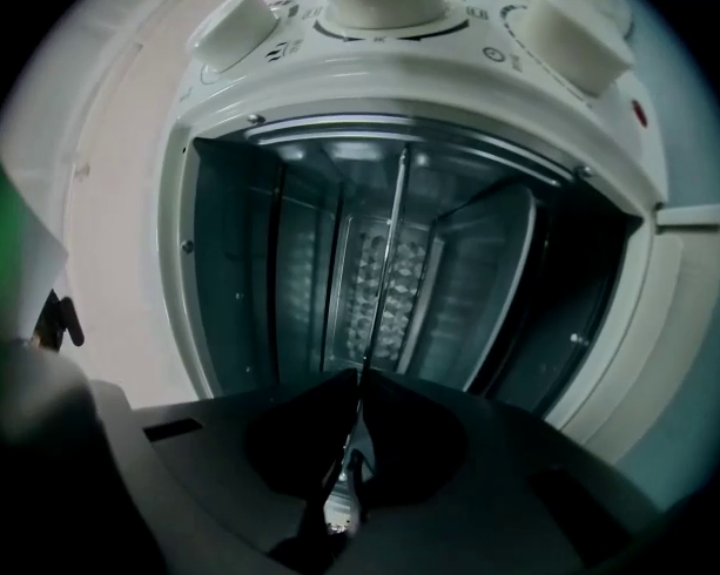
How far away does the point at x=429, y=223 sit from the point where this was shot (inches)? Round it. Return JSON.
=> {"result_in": 9}
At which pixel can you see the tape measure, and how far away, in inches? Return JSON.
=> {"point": null, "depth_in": null}
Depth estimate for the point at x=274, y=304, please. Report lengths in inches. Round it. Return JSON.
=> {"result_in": 6}
